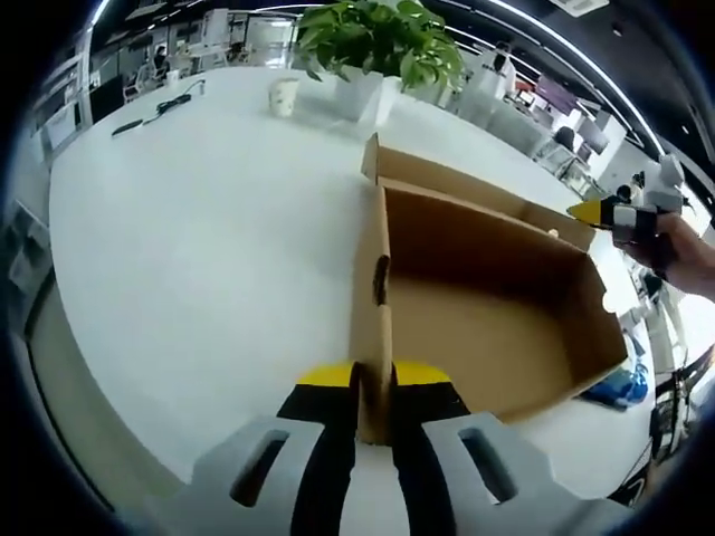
**Question:** Estimate how far from the lens the spot at [238, 99] is. Give it in inches.
**Answer:** Approximately 18.3 inches.

**Question:** Calculate the distance from the spot at [248, 264] to the spot at [238, 99]. Give it in inches.
**Answer:** Approximately 22.5 inches.

**Question:** How far does the camera sit from the spot at [339, 123]? Give it in inches.
**Answer:** Approximately 17.2 inches.

**Question:** am i right that the spot at [248, 264] is further from camera than the spot at [341, 392]
**Answer:** Yes.

**Question:** Give me the range from the camera to the spot at [511, 170]. Give it in inches.
**Answer:** Approximately 22.1 inches.

**Question:** Is the spot at [250, 219] set back farther from the camera than the spot at [268, 361]?
**Answer:** Yes.

